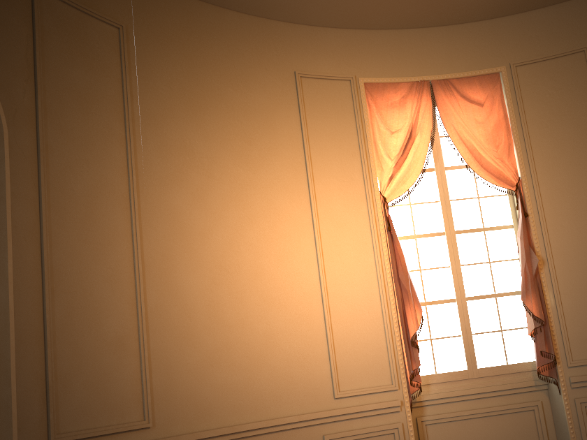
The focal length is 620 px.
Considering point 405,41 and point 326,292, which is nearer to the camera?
point 326,292

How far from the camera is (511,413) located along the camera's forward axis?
5.21 meters

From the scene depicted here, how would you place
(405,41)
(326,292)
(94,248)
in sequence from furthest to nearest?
1. (405,41)
2. (326,292)
3. (94,248)

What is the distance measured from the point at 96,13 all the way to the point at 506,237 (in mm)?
3835

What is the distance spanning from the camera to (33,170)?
3.74 meters

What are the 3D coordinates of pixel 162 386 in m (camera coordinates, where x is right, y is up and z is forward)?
(-0.86, -1.09, 4.07)

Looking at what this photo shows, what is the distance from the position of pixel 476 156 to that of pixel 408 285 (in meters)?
1.39

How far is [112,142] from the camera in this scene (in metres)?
4.30

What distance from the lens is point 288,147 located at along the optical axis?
17.4 feet

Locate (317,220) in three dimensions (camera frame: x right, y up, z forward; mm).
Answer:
(203, -4, 5184)

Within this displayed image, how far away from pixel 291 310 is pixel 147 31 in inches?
93.0

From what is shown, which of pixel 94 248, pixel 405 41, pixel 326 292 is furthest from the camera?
pixel 405 41

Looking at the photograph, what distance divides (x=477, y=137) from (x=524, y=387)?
2.29 meters

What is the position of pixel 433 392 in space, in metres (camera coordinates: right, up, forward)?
(1.21, -1.49, 5.22)

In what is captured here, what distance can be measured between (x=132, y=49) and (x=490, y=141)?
316cm

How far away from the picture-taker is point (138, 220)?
430 centimetres

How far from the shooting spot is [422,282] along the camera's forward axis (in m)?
5.50

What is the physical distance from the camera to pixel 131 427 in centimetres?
380

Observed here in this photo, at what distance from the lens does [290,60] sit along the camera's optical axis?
219 inches

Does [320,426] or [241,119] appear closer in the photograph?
[320,426]

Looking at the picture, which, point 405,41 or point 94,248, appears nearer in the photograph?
point 94,248

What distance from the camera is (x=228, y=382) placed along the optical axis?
4424mm

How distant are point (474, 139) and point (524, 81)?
0.73 metres
